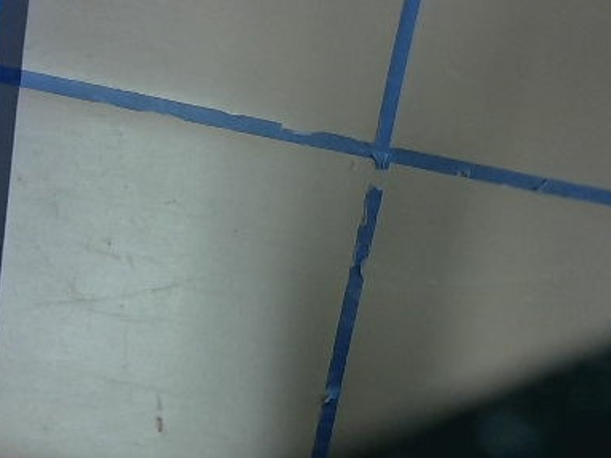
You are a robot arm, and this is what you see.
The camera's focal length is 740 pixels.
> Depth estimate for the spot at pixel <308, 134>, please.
Roughly 44.3 centimetres.
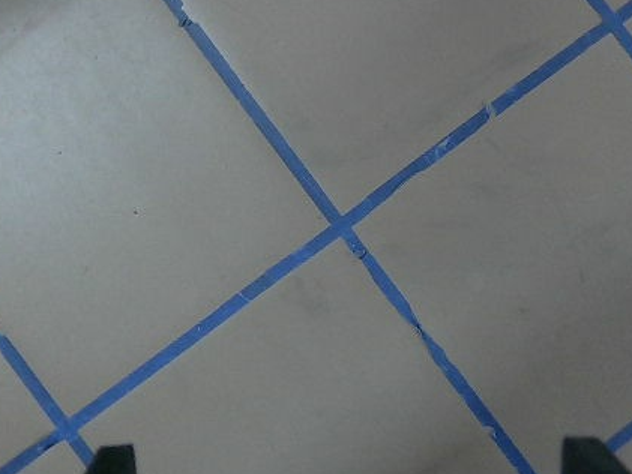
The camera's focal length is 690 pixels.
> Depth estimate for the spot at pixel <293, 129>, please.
Roughly 48.3 centimetres.
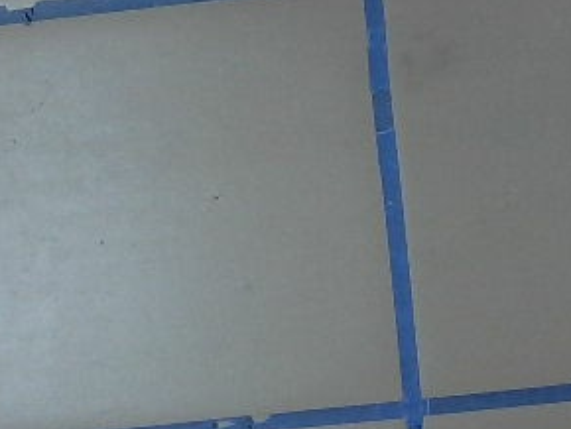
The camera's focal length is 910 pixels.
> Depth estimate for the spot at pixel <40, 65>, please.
Roughly 47.7 centimetres.
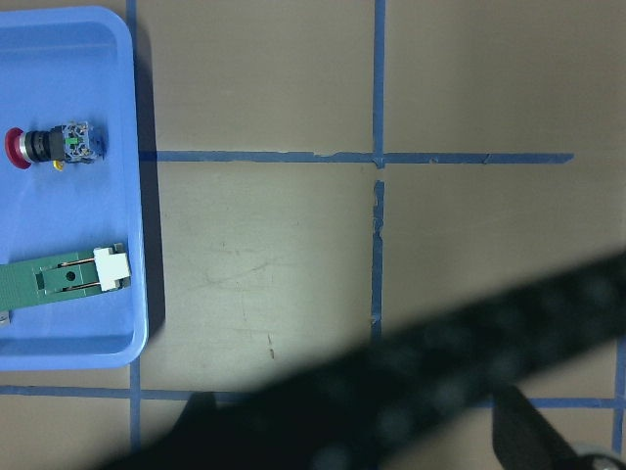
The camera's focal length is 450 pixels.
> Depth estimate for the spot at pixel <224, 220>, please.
Roughly 44.3 centimetres.
